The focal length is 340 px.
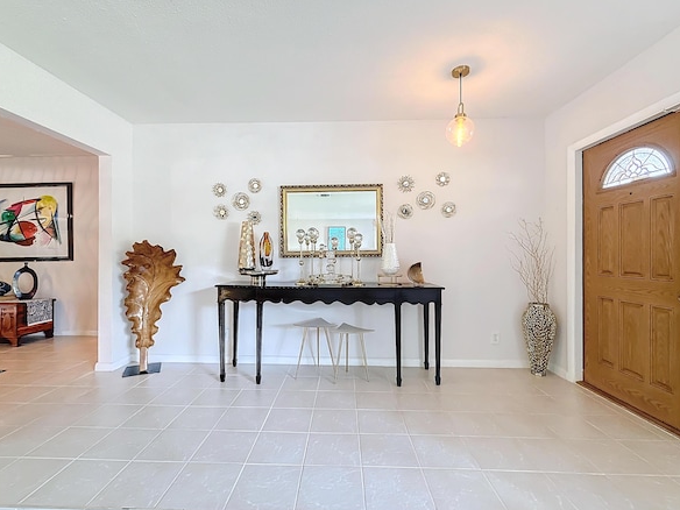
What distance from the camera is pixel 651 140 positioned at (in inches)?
89.8

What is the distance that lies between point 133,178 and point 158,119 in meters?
0.66

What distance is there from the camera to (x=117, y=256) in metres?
3.27

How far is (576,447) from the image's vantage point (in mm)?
1922

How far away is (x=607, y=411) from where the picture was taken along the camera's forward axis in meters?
2.40

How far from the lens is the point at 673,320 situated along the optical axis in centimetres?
213

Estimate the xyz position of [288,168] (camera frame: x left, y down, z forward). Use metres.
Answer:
(0.52, -0.85, 3.39)

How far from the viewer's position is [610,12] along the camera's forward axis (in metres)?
1.87

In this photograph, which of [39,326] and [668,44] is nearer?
[668,44]

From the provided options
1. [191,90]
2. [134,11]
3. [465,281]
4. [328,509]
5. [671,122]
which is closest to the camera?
[328,509]

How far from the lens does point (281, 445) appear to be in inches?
74.8

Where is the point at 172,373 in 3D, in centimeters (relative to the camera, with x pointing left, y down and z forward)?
(154, 109, 311)

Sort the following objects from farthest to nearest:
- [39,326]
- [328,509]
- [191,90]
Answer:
[39,326]
[191,90]
[328,509]

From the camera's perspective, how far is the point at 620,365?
256 cm

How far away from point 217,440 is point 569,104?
3.69m

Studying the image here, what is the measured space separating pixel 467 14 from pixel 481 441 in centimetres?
234

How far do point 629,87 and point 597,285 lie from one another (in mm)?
1433

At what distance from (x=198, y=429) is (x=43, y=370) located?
7.17ft

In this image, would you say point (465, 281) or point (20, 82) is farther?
point (465, 281)

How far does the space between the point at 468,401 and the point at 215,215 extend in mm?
2776

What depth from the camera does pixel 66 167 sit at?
4639 millimetres

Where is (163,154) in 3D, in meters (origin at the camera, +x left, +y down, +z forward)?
(1.78, -1.01, 3.44)
